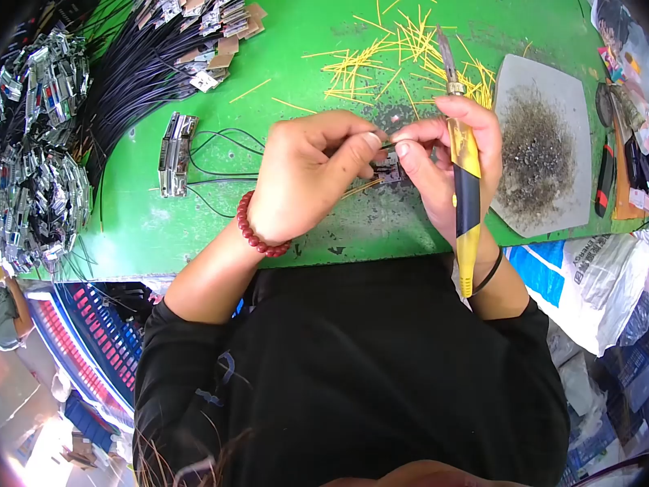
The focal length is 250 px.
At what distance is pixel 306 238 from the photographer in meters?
0.290

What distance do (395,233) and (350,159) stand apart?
5.80 inches

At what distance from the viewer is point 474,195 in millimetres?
147

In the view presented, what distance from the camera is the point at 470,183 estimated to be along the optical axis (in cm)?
14.4

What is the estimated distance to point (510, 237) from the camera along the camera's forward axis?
279mm

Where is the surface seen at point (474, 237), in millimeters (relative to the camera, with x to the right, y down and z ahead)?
(105, -5, 152)

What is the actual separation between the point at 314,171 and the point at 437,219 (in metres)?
0.102

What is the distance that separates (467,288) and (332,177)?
129mm

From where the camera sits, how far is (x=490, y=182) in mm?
145

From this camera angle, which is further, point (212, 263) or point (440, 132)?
point (212, 263)

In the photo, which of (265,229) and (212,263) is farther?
(212,263)

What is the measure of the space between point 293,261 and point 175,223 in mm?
166

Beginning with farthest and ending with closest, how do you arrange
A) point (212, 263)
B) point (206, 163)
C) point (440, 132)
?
1. point (206, 163)
2. point (212, 263)
3. point (440, 132)

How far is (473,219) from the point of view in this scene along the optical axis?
151 millimetres

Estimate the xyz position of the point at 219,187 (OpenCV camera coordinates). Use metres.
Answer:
(-0.122, -0.065, 0.268)

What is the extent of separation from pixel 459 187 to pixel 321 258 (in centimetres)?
18.6

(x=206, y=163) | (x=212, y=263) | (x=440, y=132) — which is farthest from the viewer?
(x=206, y=163)

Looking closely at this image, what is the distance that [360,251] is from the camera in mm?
293

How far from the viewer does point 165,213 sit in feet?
0.917

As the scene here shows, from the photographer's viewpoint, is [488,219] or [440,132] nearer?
[440,132]

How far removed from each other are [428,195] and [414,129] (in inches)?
1.96

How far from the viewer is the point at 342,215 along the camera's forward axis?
27.8 cm

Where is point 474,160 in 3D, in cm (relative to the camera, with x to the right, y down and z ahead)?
(9.9, -5.5, 13.7)
